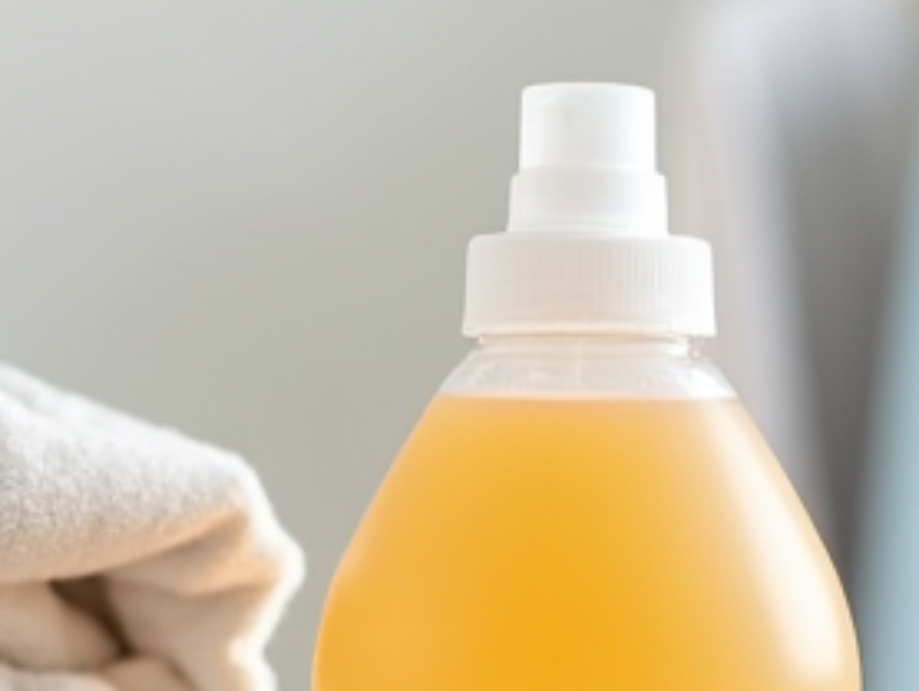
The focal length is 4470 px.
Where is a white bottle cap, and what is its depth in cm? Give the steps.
Pixel: (590, 229)
Edges: (583, 87), (593, 332)
Apparent size = √((593 - 583)² + (332 - 87)²) = 245 px
True size ≈ 5.0 cm
Distance = focal length × true size / apparent size = 4470 × 5.0 / 245 = 91.2 cm
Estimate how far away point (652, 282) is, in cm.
91.5
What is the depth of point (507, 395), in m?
0.929
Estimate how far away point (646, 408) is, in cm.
92.9
